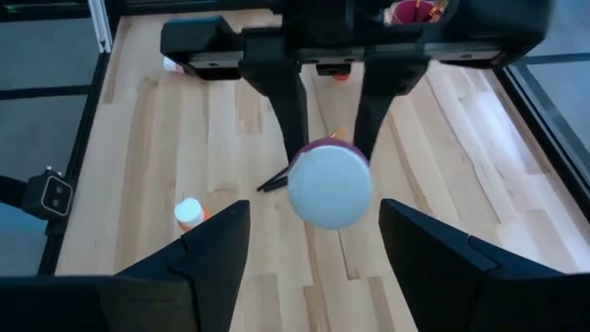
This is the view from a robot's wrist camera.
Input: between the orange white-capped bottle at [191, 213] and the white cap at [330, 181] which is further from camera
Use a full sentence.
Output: Between the white cap at [330, 181] and the orange white-capped bottle at [191, 213], the one that lies farther from the camera is the orange white-capped bottle.
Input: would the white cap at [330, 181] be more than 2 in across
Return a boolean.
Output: false
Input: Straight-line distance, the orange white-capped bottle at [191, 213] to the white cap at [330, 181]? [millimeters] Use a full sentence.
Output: distance from the orange white-capped bottle at [191, 213] to the white cap at [330, 181] is roughly 251 mm
